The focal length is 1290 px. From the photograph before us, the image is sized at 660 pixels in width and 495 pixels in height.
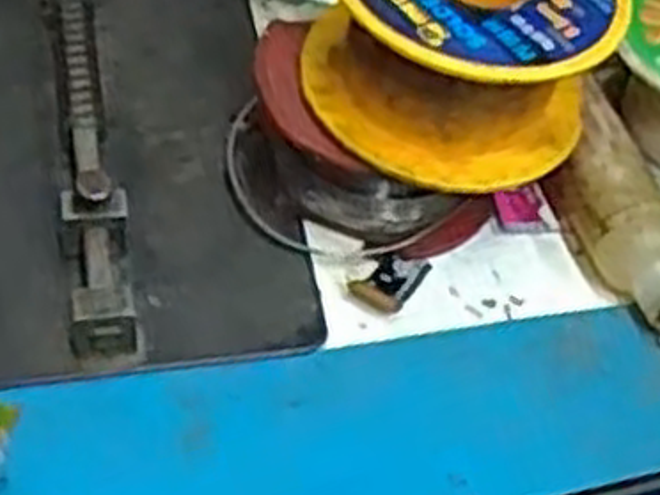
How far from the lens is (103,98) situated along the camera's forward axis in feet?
0.888

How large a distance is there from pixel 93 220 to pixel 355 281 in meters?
0.051

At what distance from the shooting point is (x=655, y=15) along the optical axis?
0.262 metres

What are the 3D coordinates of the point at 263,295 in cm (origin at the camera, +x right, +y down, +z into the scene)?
(-1.2, 0.9, 24.0)

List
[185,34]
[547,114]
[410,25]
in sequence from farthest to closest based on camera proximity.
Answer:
[185,34] → [547,114] → [410,25]

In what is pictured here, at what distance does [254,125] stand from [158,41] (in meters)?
0.039

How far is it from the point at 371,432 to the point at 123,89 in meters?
0.096

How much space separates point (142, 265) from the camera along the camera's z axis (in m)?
0.244

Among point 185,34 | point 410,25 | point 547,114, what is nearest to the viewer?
point 410,25

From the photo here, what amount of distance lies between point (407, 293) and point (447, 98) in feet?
0.135

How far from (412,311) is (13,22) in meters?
0.116

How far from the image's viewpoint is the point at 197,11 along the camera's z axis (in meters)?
0.296

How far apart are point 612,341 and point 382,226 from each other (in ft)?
0.162

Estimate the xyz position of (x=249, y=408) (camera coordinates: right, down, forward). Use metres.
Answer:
(-0.014, 0.028, 0.226)

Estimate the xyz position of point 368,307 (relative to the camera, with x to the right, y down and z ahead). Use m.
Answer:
(0.007, 0.011, 0.244)

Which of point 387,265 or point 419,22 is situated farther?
point 387,265

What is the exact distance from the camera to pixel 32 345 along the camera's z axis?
0.229 metres

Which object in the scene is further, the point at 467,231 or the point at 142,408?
the point at 467,231

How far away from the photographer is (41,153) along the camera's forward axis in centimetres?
25.9

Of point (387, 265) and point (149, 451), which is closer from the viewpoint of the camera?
point (149, 451)

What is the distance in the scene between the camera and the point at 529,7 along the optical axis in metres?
0.220

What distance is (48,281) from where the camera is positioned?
0.780ft

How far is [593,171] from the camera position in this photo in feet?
0.808
